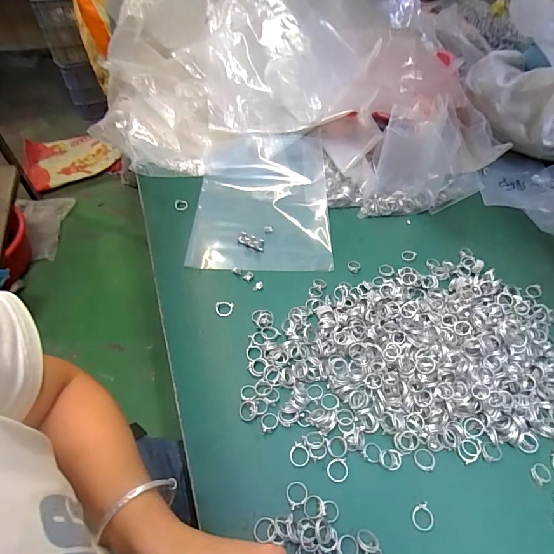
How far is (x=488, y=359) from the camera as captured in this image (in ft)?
1.411

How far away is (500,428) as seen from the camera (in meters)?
0.407

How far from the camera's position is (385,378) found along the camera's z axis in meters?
0.437

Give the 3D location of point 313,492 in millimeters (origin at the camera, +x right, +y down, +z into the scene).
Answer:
(37, 217, 374)

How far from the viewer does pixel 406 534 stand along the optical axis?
0.353 metres

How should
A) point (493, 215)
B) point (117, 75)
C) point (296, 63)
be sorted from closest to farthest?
point (493, 215) < point (296, 63) < point (117, 75)

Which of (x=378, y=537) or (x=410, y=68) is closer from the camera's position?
(x=378, y=537)

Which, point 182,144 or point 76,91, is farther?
point 76,91

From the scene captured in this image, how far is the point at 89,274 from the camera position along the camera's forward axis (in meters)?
1.526

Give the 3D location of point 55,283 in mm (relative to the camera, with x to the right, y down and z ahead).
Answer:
(-858, 27, 1516)

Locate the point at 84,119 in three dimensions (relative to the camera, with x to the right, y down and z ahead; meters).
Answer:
(-1.182, -0.966, 2.411)

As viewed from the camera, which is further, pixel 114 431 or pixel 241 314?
pixel 241 314

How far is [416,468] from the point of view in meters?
0.388

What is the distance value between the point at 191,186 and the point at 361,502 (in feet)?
1.854

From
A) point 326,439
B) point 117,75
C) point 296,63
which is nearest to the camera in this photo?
point 326,439

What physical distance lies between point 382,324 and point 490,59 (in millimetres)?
673

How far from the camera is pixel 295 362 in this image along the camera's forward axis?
1.516ft

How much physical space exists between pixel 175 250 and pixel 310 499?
39.6 centimetres

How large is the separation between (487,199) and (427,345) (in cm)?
39.5

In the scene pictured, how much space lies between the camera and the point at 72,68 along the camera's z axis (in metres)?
2.170

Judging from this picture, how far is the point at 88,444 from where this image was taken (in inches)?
12.90

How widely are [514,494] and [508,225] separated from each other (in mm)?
442

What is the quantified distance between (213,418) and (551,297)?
1.676 ft
